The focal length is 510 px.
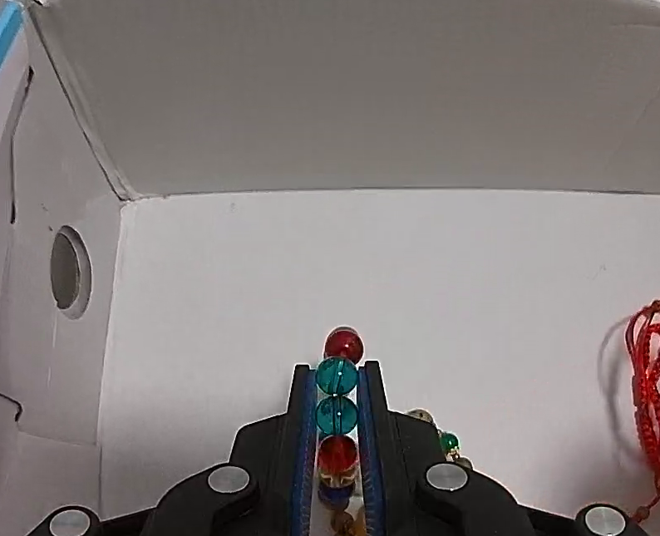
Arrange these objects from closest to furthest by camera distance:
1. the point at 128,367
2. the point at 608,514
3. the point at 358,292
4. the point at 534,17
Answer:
the point at 608,514 → the point at 534,17 → the point at 128,367 → the point at 358,292

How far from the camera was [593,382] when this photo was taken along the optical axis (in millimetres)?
200

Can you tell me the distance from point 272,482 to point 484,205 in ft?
0.625

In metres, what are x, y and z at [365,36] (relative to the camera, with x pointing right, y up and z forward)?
(0.012, 0.076, 0.156)

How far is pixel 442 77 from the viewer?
174 mm

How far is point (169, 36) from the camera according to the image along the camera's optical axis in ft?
0.485

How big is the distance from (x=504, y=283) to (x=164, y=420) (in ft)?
0.510

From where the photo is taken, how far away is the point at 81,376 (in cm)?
17.1

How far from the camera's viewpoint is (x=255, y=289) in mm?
212

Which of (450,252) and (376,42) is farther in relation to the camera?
(450,252)

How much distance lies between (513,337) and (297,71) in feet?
0.456

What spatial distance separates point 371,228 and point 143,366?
11.5cm

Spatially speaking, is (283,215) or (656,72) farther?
(283,215)

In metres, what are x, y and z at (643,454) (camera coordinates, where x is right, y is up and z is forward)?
(0.139, -0.083, 0.185)

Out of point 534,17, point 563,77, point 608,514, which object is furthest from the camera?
point 563,77

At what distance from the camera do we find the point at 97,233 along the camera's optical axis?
19.7 centimetres

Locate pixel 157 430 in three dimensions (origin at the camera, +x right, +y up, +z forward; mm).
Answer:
(-67, -63, 184)

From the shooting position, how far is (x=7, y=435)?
0.115 metres

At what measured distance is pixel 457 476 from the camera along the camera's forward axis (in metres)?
0.074

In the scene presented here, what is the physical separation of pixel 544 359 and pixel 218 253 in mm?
149

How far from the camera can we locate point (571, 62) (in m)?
0.166

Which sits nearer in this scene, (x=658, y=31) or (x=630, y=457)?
(x=658, y=31)

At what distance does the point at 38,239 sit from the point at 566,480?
0.217 metres
